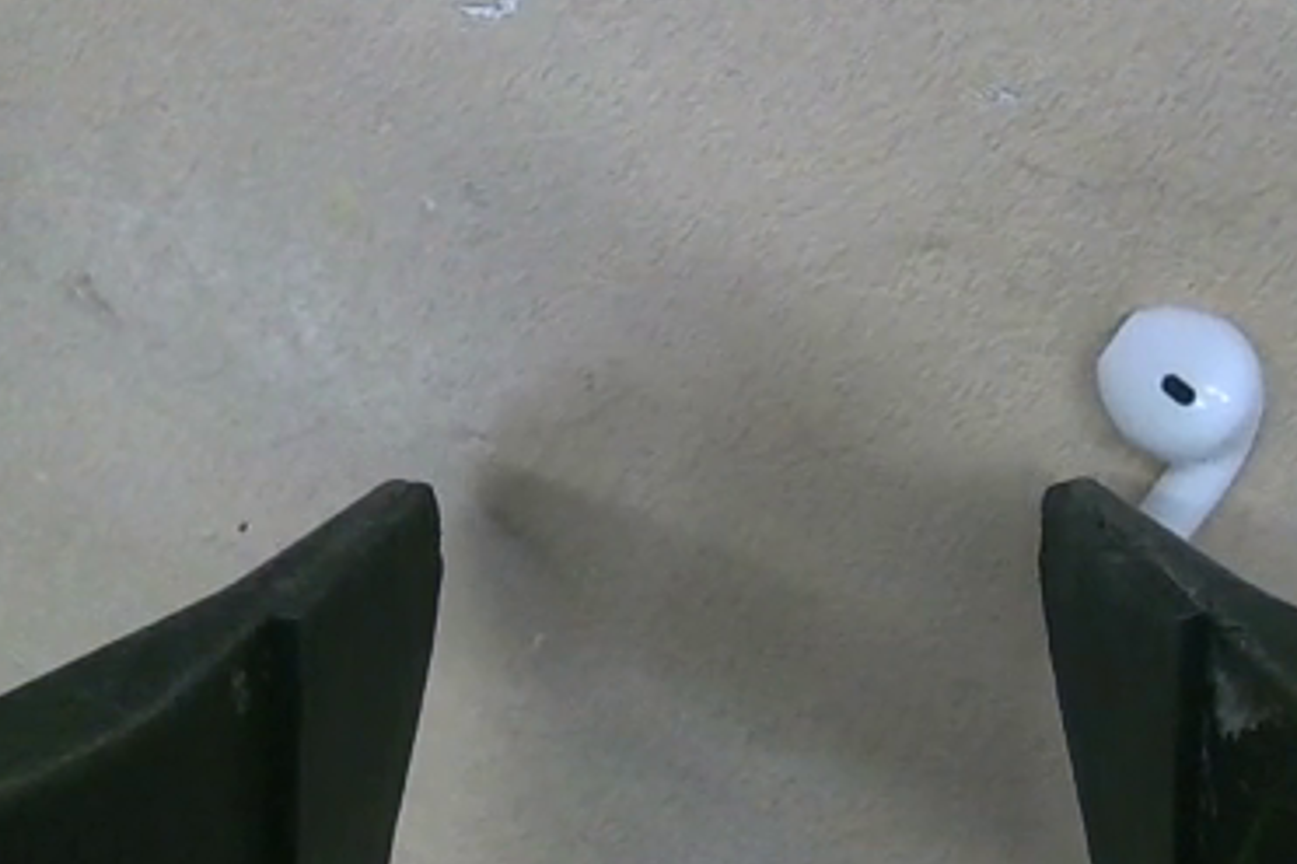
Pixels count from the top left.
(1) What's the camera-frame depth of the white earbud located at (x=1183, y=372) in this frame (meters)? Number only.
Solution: 0.14
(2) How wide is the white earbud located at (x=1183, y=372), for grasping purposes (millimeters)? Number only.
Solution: 14
